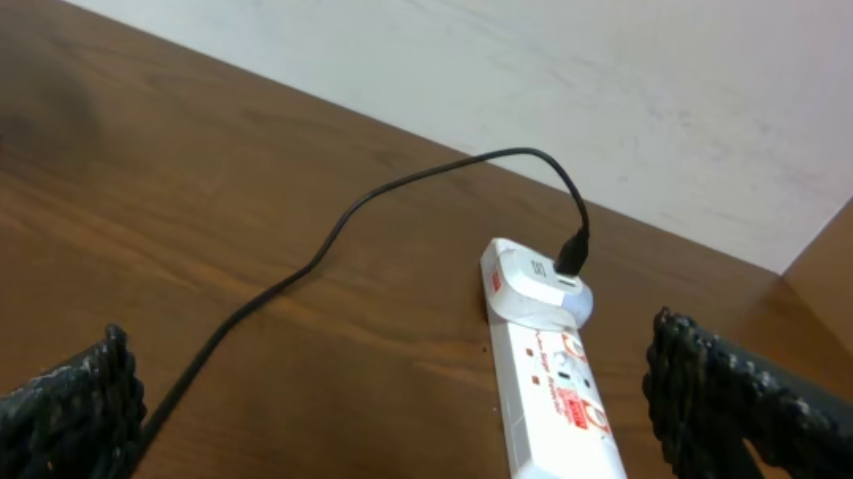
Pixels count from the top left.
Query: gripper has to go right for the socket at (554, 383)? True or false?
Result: True
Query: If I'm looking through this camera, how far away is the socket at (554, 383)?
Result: 12.4 inches
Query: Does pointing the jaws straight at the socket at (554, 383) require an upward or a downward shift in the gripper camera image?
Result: Down
